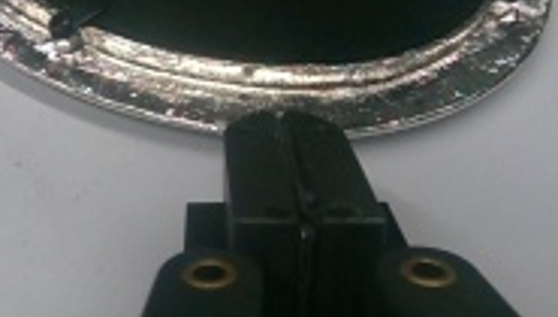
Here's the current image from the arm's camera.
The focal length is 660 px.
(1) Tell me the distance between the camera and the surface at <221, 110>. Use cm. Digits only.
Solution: 13.1
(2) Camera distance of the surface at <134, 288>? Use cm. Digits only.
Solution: 11.7
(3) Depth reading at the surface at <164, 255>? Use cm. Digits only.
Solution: 12.0
